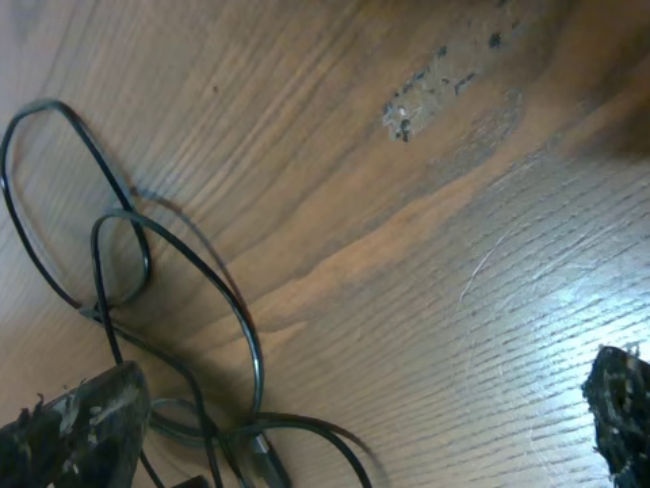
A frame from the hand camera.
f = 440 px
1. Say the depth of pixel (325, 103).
18.1 cm.
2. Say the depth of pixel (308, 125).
18.8 cm.
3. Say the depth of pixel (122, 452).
8.7 cm.
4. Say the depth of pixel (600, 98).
12.8 cm.
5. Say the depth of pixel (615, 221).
13.5 cm.
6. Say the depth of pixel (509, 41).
13.7 cm.
